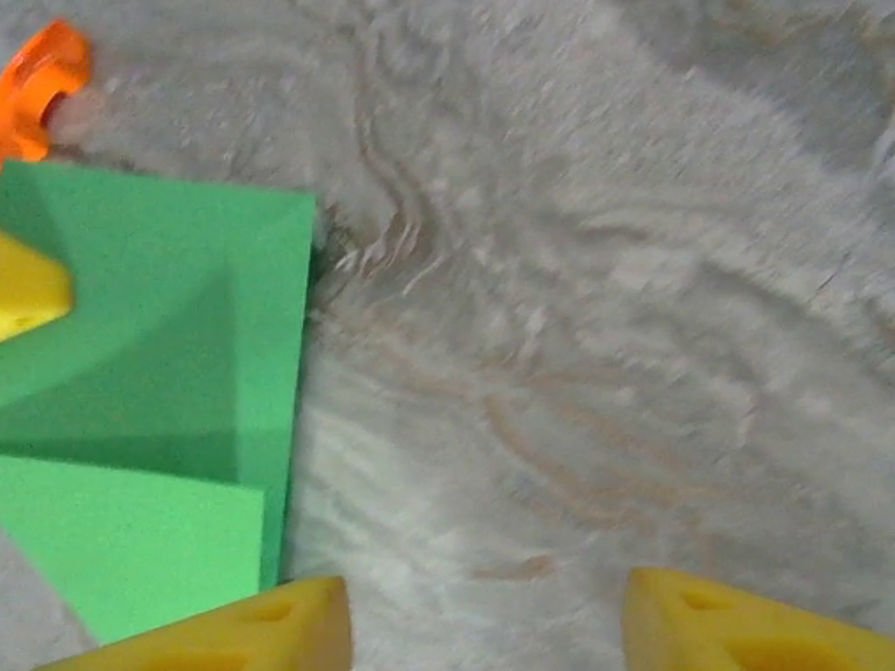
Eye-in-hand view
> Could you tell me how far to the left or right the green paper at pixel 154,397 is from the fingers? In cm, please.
10.1 cm left.
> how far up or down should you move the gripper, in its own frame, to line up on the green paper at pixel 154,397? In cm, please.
3.3 cm down.
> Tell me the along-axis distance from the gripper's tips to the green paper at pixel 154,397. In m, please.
Approx. 0.116 m.
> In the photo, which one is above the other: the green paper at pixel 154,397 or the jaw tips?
The green paper at pixel 154,397.
